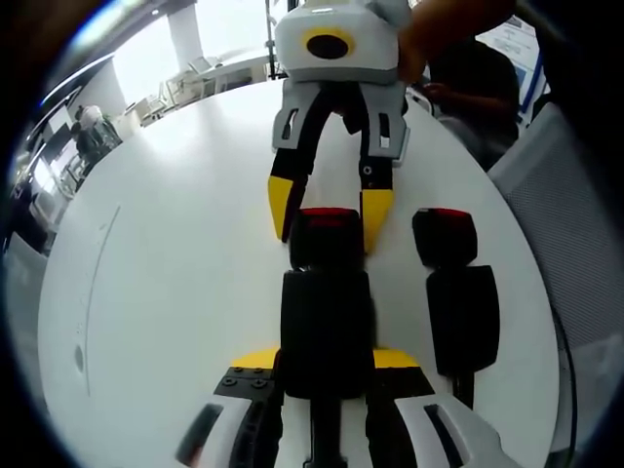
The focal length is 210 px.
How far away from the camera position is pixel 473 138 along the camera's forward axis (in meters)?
0.509

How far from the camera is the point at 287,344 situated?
0.104 meters

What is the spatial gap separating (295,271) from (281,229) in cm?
4.5

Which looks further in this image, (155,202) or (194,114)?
(194,114)

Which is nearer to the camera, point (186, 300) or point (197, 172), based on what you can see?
point (186, 300)

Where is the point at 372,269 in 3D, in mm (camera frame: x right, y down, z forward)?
(39, 16, 153)

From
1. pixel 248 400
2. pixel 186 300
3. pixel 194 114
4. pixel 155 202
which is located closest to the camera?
pixel 248 400

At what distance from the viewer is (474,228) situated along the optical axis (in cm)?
13.2

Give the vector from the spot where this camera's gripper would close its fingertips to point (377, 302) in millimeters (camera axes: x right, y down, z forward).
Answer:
(37, -20, 25)

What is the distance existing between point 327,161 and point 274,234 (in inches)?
4.20

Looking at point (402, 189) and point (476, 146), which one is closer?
point (402, 189)

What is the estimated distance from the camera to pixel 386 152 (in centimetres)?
12.6

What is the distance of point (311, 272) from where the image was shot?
0.410ft

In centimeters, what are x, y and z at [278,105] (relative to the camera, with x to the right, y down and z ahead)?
(-8.0, -26.7, 31.3)

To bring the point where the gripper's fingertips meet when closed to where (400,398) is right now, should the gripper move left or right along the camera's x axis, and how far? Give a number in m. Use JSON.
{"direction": "right", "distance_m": 0.025}

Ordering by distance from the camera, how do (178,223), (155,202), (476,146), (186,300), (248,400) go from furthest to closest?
1. (476,146)
2. (155,202)
3. (178,223)
4. (186,300)
5. (248,400)

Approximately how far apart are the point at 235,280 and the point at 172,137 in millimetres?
392

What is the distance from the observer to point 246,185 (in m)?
0.204

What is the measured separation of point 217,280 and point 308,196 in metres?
0.111

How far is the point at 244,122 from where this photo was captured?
0.944 ft

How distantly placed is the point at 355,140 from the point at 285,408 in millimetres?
285

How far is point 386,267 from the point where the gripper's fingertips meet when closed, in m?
0.075

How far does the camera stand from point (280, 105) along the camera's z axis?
312 millimetres

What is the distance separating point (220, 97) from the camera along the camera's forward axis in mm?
398

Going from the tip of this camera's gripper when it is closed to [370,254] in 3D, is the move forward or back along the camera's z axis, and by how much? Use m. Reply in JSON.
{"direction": "forward", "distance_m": 0.044}

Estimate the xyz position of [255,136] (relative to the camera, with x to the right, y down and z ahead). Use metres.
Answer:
(-0.094, -0.160, 0.256)

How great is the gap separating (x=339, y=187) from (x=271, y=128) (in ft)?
0.550
